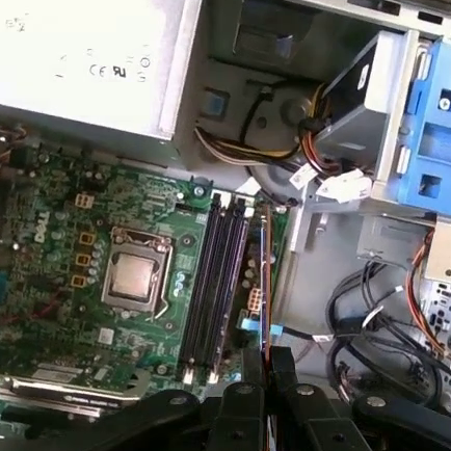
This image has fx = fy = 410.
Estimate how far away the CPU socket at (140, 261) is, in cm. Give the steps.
True size ≈ 6.5 cm
Endpoints: (133, 309), (145, 233)
Size in the image = √((145 - 133)² + (309 - 233)²) = 77 px
Depth = focal length · true size / size in the image = 410 · 6.5 / 77 = 34.6 cm
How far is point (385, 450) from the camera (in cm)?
10.1
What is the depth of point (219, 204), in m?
0.34
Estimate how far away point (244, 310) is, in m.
0.35
